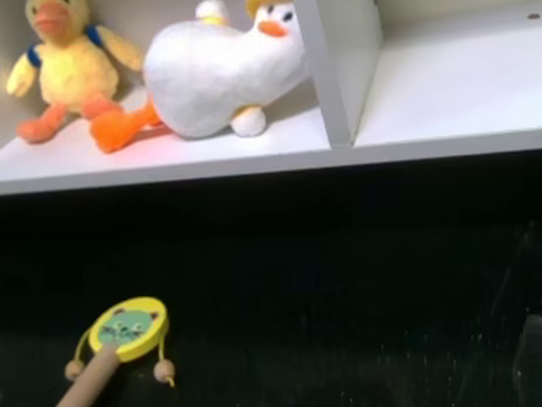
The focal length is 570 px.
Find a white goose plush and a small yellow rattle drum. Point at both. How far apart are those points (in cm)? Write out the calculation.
White goose plush: pixel (220, 71), depth ≈ 35.0 cm
Small yellow rattle drum: pixel (128, 331), depth ≈ 34.1 cm
Difference in the image plane ≈ 16.8 cm
Depth difference = 35.0 - 34.1 = 0.9 cm
Total distance = √(difference in the image plane² + depth difference²) = √(16.8² + 0.9²) = 16.8 cm
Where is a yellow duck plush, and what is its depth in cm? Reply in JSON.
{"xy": [78, 76], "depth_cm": 46.8}
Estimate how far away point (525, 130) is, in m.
0.287
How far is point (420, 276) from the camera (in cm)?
33.6
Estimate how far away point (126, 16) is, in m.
0.507
